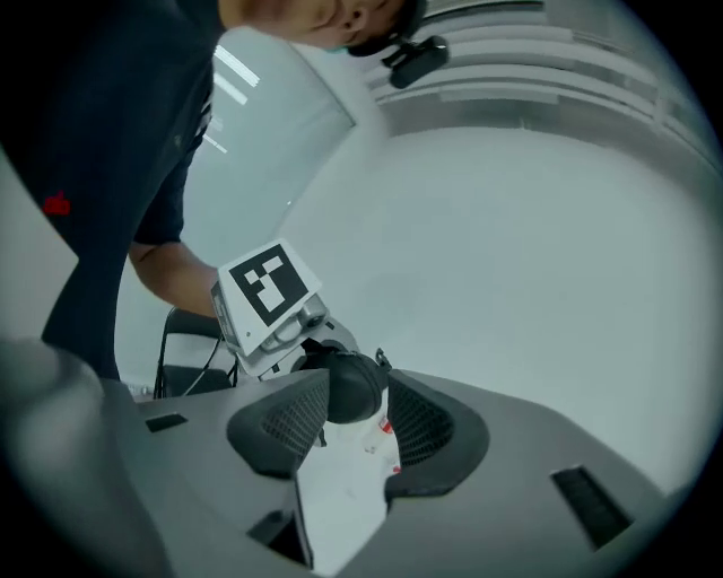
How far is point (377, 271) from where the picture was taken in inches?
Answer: Roughly 30.7 inches from the viewpoint.
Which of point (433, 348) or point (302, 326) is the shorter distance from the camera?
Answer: The closer one is point (302, 326).
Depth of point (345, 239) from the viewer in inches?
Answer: About 38.3 inches from the camera.
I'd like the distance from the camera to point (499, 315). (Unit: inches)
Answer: 18.4 inches.
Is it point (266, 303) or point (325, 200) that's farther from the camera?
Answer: Point (325, 200) lies farther out.
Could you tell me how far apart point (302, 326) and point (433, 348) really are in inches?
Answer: 21.0 inches or so.
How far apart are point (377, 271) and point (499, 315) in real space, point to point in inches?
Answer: About 20.5 inches.
